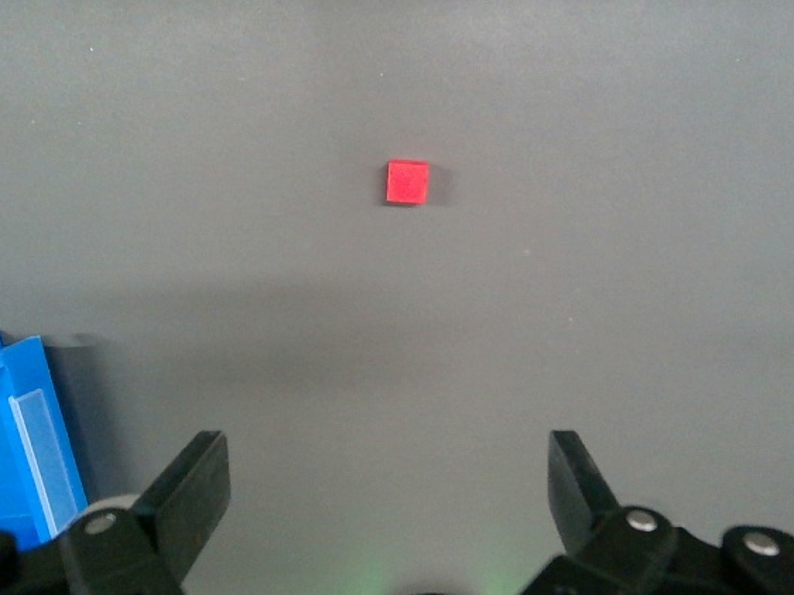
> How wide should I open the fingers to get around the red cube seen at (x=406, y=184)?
0.040 m.
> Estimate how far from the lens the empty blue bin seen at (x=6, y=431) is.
0.569 m.
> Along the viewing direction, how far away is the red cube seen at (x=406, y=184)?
0.518 m.
